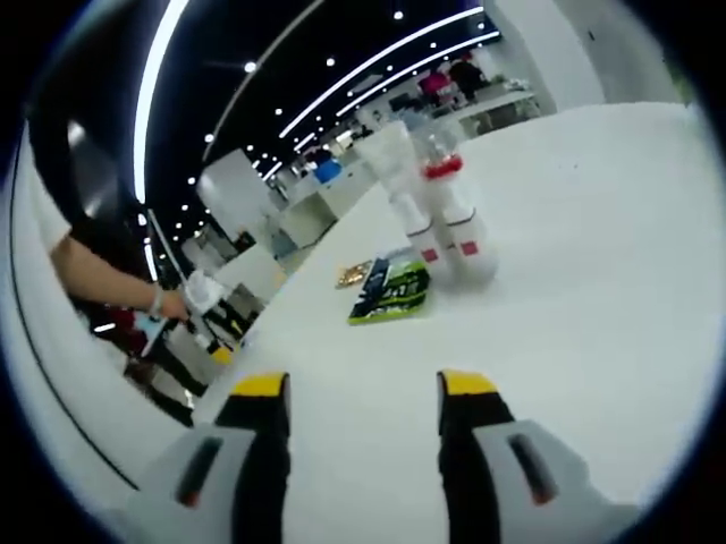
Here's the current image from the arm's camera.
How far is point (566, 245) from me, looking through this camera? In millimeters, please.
190 mm

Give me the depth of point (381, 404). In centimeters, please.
19.3 cm

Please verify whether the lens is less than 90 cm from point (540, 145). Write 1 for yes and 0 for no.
1

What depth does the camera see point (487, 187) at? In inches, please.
15.6 in

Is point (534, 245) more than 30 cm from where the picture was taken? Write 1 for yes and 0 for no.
0

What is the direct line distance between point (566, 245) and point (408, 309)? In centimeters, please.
20.1 cm

